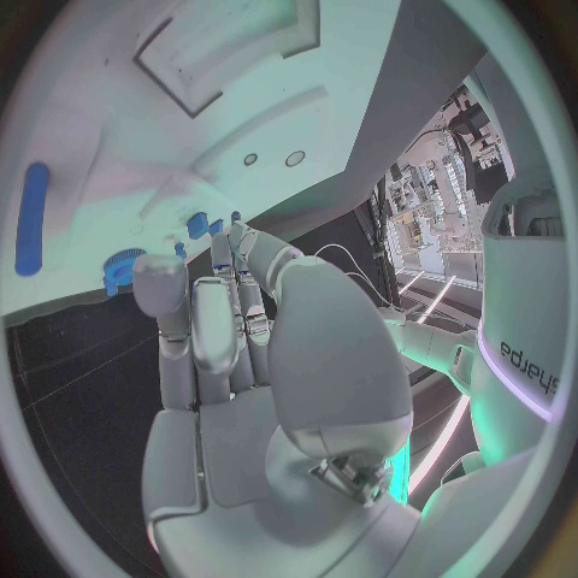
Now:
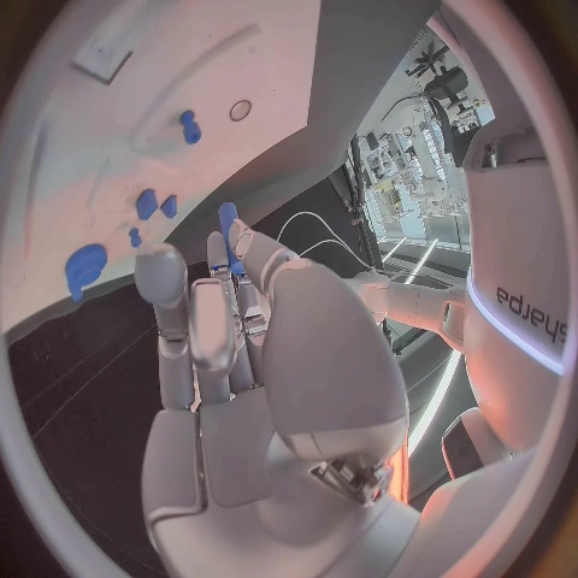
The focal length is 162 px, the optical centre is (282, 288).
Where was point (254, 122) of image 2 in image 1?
[303, 167]
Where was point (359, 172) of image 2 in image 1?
[383, 207]
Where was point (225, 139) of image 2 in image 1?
[276, 179]
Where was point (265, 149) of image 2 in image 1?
[306, 188]
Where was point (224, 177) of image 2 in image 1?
[266, 208]
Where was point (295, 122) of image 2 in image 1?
[336, 168]
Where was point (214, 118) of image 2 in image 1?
[273, 163]
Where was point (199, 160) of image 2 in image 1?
[250, 194]
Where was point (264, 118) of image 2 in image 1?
[311, 165]
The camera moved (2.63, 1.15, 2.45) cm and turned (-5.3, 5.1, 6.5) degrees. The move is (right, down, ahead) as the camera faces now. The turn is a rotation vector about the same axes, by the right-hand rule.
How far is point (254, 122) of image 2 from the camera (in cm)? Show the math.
Match in image 1: (303, 167)
Lens distortion: too large to triangulate
Estimated depth: about 14.0 cm
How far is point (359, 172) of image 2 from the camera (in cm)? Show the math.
Match in image 1: (383, 207)
Lens distortion: too large to triangulate
Estimated depth: about 54.5 cm
